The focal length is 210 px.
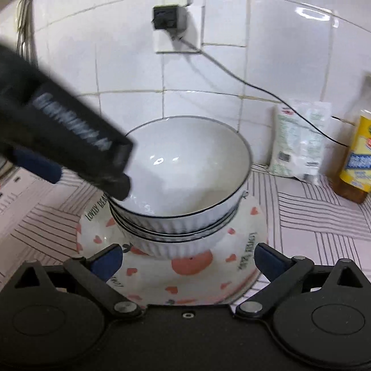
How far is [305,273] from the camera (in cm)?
7.2

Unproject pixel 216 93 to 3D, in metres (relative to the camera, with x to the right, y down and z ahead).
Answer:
(0.057, -0.170, 0.365)

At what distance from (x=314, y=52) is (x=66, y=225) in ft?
1.605

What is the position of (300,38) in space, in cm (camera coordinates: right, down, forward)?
(19.1, -25.2, 25.7)

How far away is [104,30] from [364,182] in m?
0.578

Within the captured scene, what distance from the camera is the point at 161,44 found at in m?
0.325

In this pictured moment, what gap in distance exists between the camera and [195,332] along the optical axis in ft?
0.150

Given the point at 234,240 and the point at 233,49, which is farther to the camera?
the point at 233,49

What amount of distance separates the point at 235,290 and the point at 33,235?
0.290m

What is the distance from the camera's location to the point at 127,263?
0.214m

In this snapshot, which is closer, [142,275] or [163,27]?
[142,275]

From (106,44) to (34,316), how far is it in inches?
18.22

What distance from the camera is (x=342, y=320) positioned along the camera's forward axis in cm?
3.9

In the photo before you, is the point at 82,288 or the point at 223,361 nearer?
the point at 223,361

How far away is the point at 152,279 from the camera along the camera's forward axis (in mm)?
203

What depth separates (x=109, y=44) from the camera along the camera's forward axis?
345 millimetres

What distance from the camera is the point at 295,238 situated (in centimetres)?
27.5
